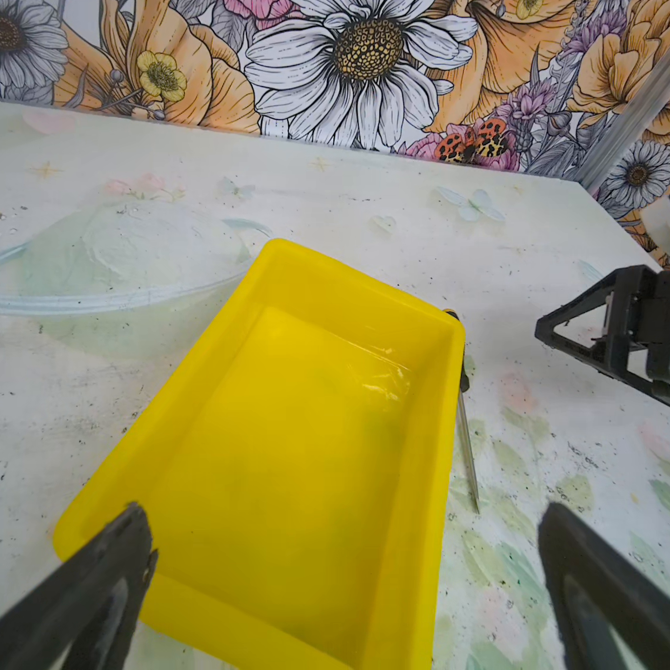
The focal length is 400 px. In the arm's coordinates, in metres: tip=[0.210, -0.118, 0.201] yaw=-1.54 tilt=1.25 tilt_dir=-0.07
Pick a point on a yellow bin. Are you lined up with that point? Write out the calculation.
Yellow bin: pixel (280, 462)
Going straight down, the gripper lands at: (270, 623)
Error right in the image ≈ 0.004 m
Error up in the image ≈ 0.097 m
Image right, in the arm's axes = (cos(yaw), sin(yaw)) = (cos(-1.54), sin(-1.54)) = (0.031, -1.000)
Image up, in the arm's axes = (-sin(yaw), cos(yaw)) = (1.000, 0.031)
Move = error right × image right + error up × image up = 0.004 × (0.031, -1.000) + 0.097 × (1.000, 0.031) = (0.097, -0.001) m
Goal = tip + move = (0.210, -0.118) + (0.097, -0.001) = (0.307, -0.119) m
Length of the move = √(0.097² + (-0.001)²) = 0.097 m
Lined up (within 0.02 m)? 0.097 ≥ 0.02, so no
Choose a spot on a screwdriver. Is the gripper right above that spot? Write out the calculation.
Screwdriver: pixel (469, 460)
Going straight down, the gripper lands at: (270, 623)
Error right in the image ≈ 0.165 m
Error up in the image ≈ 0.118 m
Image right, in the arm's axes = (cos(yaw), sin(yaw)) = (cos(-1.54), sin(-1.54)) = (0.031, -1.000)
Image up, in the arm's axes = (-sin(yaw), cos(yaw)) = (1.000, 0.031)
Move = error right × image right + error up × image up = 0.165 × (0.031, -1.000) + 0.118 × (1.000, 0.031) = (0.123, -0.161) m
Goal = tip + move = (0.210, -0.118) + (0.123, -0.161) = (0.333, -0.279) m
Length of the move = √(0.123² + (-0.161)²) = 0.203 m
Lined up (within 0.02 m)? 0.203 ≥ 0.02, so no
